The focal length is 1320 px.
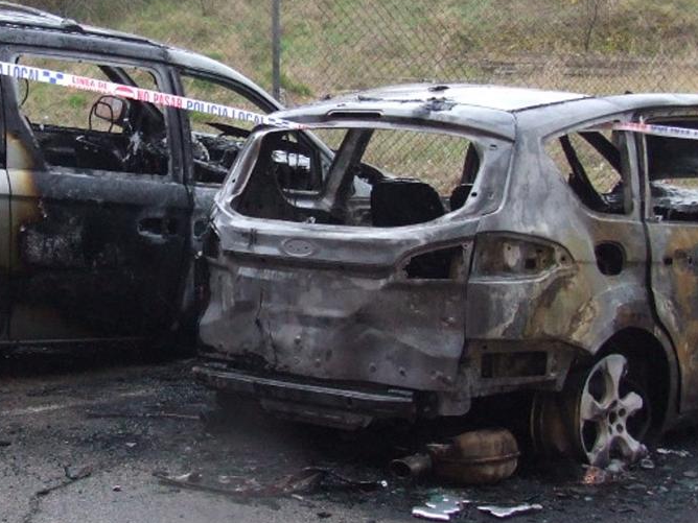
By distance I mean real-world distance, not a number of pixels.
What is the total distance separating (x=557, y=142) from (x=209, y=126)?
130 inches

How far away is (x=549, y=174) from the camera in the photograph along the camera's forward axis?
17.4 feet

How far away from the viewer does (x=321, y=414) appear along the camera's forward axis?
5.23 m

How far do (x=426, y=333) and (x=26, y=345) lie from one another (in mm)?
2509

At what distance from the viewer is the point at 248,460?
18.4ft

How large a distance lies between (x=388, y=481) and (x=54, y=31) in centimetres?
301

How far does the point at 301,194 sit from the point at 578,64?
8.82 metres

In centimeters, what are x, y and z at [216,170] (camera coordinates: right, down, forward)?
(-74, -51, 735)

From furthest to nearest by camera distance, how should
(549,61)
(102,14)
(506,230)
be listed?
1. (102,14)
2. (549,61)
3. (506,230)

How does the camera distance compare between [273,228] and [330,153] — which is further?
[330,153]

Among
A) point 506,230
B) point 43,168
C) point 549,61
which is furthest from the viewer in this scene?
point 549,61

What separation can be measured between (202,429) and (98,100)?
2.37m

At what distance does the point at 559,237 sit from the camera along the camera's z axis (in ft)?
17.0

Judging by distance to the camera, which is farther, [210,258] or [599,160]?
[599,160]

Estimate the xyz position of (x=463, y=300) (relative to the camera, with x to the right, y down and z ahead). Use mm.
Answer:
(432, 147, 5027)

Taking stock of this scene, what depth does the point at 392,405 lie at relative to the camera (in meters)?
5.06

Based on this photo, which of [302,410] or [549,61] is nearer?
[302,410]

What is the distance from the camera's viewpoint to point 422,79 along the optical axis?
1429cm

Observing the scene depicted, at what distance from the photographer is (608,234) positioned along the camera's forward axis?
17.7 ft

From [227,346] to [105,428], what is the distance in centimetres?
86

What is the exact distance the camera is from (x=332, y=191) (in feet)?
21.6

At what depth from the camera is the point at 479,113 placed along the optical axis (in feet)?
17.7

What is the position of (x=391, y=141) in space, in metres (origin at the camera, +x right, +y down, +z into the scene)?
(0.27, -0.78, 8.63)
